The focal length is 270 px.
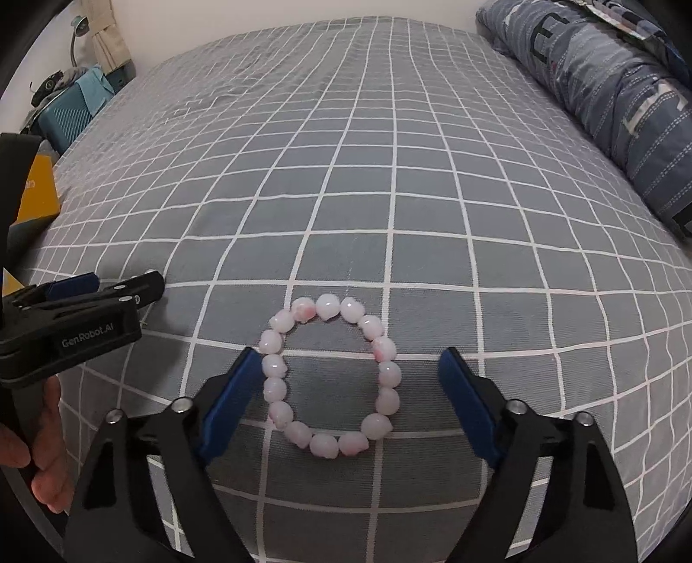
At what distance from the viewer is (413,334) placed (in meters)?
0.125

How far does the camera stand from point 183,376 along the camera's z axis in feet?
0.371

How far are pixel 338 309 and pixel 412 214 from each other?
0.082 metres

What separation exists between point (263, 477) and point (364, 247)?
132mm

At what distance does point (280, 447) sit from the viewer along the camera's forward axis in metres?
0.098

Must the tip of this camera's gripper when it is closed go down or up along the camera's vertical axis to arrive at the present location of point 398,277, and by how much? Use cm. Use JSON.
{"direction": "up", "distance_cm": 3.9}

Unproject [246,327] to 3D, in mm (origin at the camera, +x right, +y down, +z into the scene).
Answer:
(-54, 23, 128)

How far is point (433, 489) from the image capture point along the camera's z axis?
0.286ft

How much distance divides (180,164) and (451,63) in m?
0.577

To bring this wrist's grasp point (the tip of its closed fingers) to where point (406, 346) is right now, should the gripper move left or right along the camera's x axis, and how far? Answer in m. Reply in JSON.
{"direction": "right", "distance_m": 0.024}

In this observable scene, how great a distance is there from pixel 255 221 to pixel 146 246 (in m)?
0.099

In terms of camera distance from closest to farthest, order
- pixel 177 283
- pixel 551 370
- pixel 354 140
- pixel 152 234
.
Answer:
pixel 551 370
pixel 177 283
pixel 152 234
pixel 354 140

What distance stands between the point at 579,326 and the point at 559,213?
0.104m

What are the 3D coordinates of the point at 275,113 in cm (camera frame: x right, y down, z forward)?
(-9.9, -21.4, 28.0)

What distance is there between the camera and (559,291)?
13.0cm

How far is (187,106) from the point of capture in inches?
13.81

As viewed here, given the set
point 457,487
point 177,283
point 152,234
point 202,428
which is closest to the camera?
point 202,428

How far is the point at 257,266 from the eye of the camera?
148 millimetres

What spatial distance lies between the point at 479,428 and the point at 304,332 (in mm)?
89

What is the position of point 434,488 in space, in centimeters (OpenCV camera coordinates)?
(3.5, 9.1, 8.7)

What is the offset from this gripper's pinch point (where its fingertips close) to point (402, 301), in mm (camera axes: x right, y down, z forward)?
(24, -27, 5)

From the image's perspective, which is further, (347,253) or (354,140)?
(354,140)

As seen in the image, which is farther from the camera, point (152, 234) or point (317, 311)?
point (152, 234)

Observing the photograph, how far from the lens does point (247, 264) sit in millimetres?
149

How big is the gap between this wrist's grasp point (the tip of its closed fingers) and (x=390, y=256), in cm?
5.8

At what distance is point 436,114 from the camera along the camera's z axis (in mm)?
270

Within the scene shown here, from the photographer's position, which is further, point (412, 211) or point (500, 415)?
point (412, 211)
